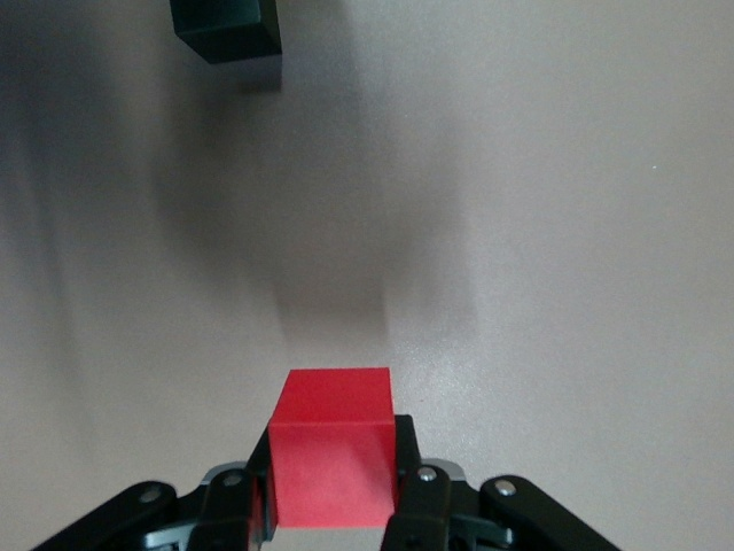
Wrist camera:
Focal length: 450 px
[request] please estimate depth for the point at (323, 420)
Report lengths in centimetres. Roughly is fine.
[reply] Its depth is about 12 centimetres.
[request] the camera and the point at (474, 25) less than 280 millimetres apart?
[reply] Yes.
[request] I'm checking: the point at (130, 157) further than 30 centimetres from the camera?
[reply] No.
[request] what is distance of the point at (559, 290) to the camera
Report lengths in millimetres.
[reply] I'd say 207 millimetres.
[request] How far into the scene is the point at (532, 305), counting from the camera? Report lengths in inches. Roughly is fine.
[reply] 8 inches, roughly.
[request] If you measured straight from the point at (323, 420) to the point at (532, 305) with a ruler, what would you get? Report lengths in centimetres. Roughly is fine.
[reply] approx 13 centimetres
